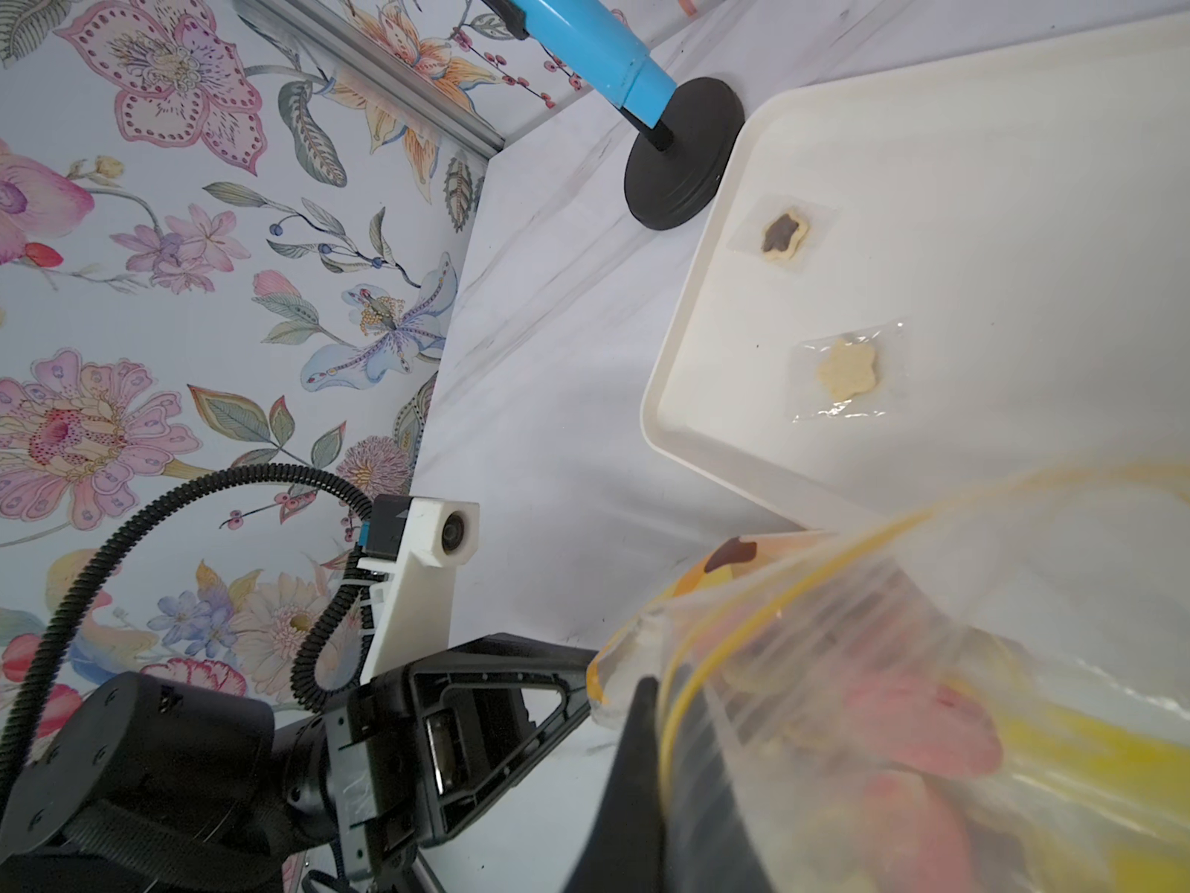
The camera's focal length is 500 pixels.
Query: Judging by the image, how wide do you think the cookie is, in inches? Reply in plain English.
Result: Looks like 1.2 inches.
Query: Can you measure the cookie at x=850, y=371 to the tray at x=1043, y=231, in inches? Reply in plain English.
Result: It's about 3.7 inches.
